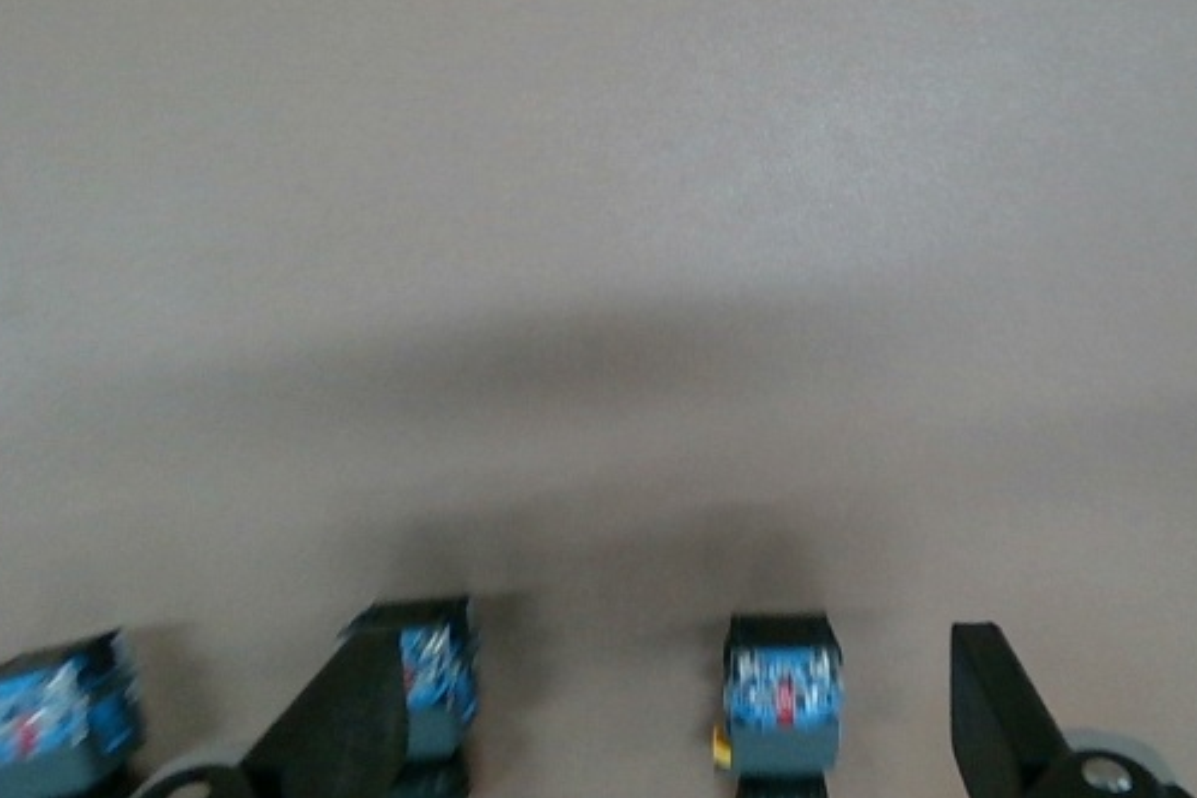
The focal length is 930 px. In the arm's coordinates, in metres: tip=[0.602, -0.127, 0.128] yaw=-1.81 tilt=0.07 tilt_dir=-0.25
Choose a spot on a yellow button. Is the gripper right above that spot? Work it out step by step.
Yellow button: pixel (779, 731)
Spot straight below the gripper: (701, 469)
Gap right in the image ≈ 0.023 m
Gap up in the image ≈ -0.075 m
Image right, in the arm's axes = (cos(yaw), sin(yaw)) = (cos(-1.81), sin(-1.81)) = (-0.237, -0.972)
Image up, in the arm's axes = (-sin(yaw), cos(yaw)) = (0.972, -0.237)
Move = gap right · image right + gap up · image up = 0.023 · (-0.237, -0.972) + (-0.075) · (0.972, -0.237) = (-0.078, -0.005) m
Target = tip + move = (0.602, -0.127) + (-0.078, -0.005) = (0.524, -0.132) m
Length of the move = √((-0.078)² + (-0.005)²) = 0.078 m
Lined up (within 0.02 m)? 0.078 ≥ 0.02, so no
